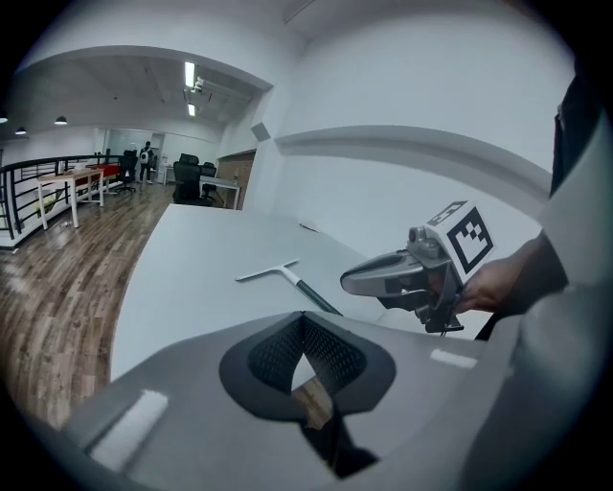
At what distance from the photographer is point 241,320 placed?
9.65 inches

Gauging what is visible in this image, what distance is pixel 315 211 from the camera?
119.0cm

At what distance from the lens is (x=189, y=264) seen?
12.83 inches

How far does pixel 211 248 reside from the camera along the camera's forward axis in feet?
1.40

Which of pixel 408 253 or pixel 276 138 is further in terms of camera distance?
pixel 276 138

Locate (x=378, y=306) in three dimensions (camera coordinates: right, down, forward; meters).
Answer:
(0.243, 0.202, 0.410)

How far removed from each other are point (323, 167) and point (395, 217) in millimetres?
718

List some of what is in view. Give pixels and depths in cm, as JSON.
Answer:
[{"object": "tabletop", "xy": [323, 265], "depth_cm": 56.8}]

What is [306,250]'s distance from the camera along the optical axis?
656mm

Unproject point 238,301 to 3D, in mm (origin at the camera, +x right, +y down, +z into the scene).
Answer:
(-138, 126, 285)

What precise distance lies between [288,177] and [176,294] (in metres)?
1.49

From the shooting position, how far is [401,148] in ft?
2.19

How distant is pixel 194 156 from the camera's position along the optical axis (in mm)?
1884

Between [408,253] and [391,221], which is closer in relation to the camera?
[408,253]

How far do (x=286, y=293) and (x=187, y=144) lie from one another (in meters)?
6.71

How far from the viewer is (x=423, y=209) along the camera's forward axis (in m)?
0.62

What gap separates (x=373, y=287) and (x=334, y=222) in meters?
0.93

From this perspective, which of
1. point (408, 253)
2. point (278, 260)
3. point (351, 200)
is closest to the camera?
point (408, 253)
